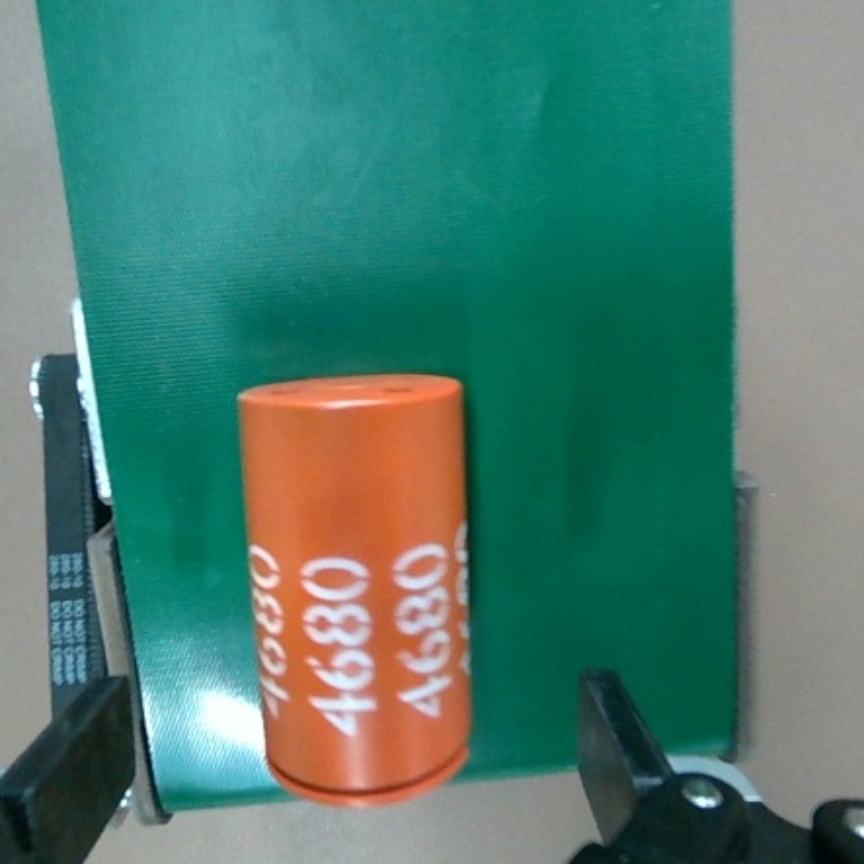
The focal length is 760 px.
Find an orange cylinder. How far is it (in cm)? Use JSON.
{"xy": [352, 459], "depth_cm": 14.2}
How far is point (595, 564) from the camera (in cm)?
18.3
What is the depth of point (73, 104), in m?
0.162
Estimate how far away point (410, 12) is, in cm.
16.2
